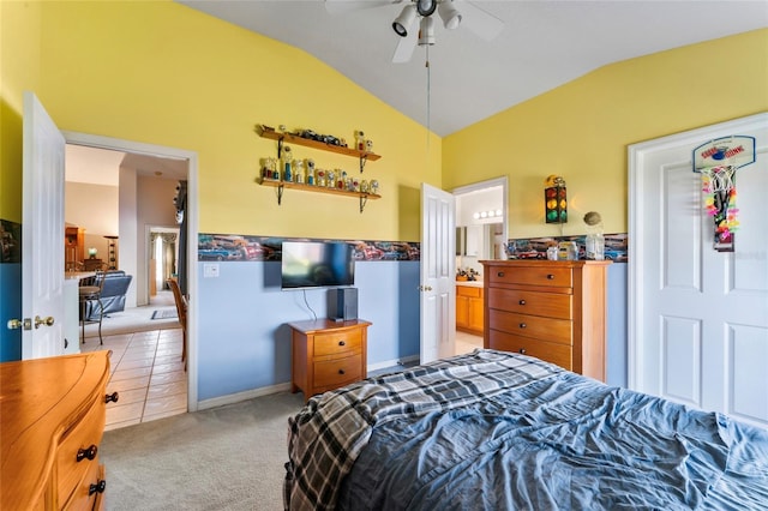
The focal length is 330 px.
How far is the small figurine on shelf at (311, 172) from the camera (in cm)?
319.7
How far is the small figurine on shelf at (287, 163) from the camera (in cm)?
305.1
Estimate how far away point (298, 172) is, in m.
3.107
